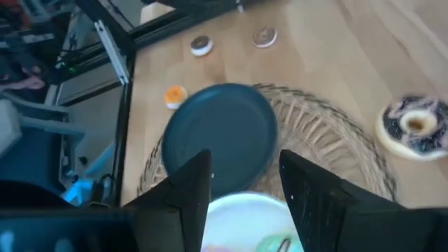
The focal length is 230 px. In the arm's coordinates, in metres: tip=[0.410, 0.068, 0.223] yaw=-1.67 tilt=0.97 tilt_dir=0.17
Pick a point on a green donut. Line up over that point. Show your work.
Green donut: pixel (281, 242)
Going straight down, the gripper lands at: (295, 227)
Error right in the picture: about -0.014 m
Error up in the picture: about -0.019 m
Picture right, in the arm's axes = (cos(yaw), sin(yaw)) = (cos(-1.67), sin(-1.67)) = (-0.099, -0.995)
Picture up, in the arm's axes = (-sin(yaw), cos(yaw)) = (0.995, -0.099)
Move = error right * picture right + error up * picture up = -0.014 * (-0.099, -0.995) + (-0.019) * (0.995, -0.099) = (-0.018, 0.016) m
Goal = tip + move = (0.410, 0.068) + (-0.018, 0.016) = (0.392, 0.084) m
Distance to move = sqrt((-0.018)^2 + 0.016^2) = 0.024 m
Lined up to begin with (within 0.02 m)? 0.024 >= 0.02, so no
